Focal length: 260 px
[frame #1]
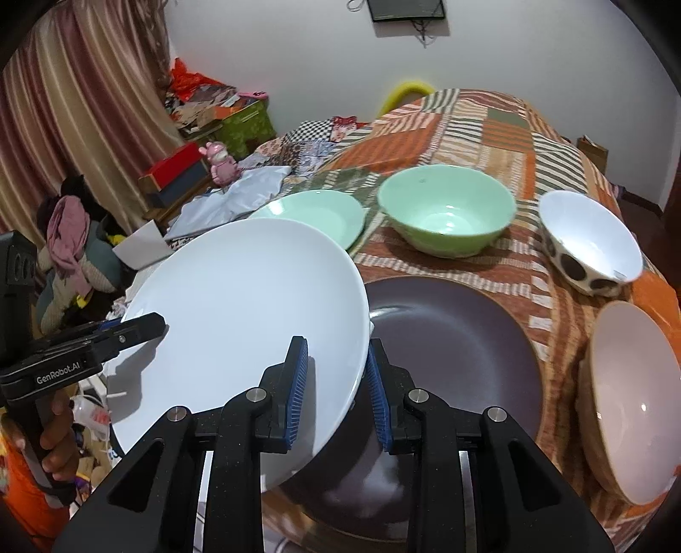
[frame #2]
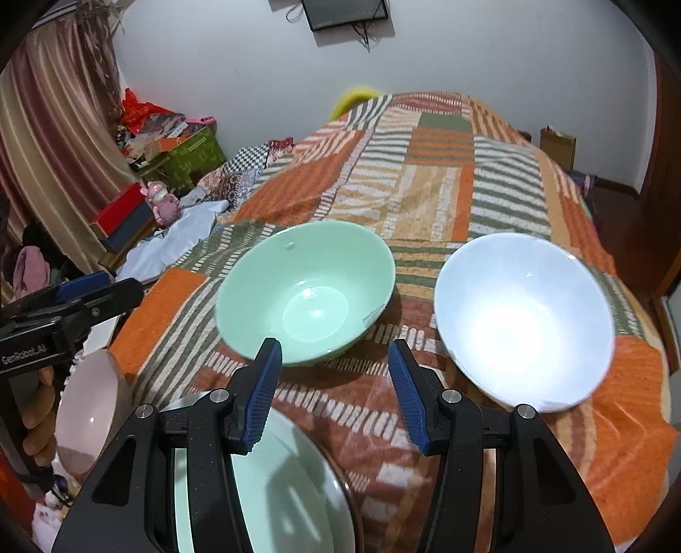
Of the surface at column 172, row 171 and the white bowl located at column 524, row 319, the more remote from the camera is the surface at column 172, row 171.
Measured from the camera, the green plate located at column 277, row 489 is 0.119 metres away.
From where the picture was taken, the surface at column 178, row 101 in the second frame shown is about 1.286 metres away.
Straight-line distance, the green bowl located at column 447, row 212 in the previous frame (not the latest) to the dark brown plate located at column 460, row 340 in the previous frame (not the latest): 0.180 metres.
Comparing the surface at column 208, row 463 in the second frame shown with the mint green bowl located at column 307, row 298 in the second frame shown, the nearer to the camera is the surface at column 208, row 463 in the second frame shown.
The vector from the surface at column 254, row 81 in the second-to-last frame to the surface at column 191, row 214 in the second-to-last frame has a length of 1.303 metres.
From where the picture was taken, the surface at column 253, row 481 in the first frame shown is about 0.046 metres away.
